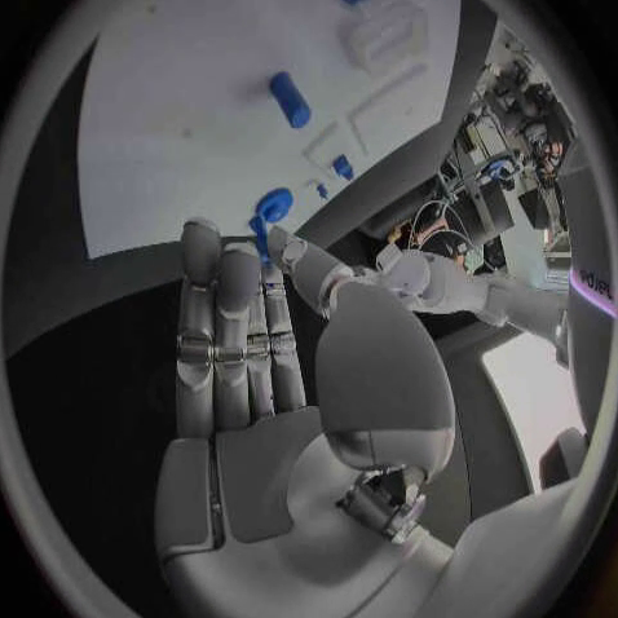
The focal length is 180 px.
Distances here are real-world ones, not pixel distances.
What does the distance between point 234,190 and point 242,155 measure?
47 millimetres

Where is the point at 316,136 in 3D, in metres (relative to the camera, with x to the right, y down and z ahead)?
(0.009, -0.162, 0.166)

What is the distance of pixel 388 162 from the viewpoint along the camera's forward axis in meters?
0.303

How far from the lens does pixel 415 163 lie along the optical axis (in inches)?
13.91

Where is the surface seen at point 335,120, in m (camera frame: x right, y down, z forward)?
(0.031, -0.171, 0.152)

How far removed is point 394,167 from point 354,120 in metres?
0.252

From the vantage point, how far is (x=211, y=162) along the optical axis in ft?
0.408

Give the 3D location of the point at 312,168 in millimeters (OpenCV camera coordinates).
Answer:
(6, -163, 222)

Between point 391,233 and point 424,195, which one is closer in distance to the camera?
point 424,195

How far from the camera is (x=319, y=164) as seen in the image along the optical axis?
0.721 ft

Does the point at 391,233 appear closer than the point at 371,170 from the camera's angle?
No

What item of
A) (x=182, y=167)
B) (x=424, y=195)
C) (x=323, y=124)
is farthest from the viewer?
(x=424, y=195)

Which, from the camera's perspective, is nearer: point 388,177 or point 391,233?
point 388,177

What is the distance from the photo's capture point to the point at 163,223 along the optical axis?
14.3 cm

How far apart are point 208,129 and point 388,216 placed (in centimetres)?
149.5

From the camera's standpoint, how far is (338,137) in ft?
0.592

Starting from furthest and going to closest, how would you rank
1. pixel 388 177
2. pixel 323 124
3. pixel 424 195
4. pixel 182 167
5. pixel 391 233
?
pixel 391 233, pixel 424 195, pixel 388 177, pixel 323 124, pixel 182 167

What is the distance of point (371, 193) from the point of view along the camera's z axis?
43.8 centimetres

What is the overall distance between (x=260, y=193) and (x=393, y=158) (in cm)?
29.0

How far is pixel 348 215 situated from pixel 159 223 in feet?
1.702

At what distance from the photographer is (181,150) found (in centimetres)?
9.4

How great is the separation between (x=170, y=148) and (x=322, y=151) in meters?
0.181

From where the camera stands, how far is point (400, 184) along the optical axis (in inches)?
18.27
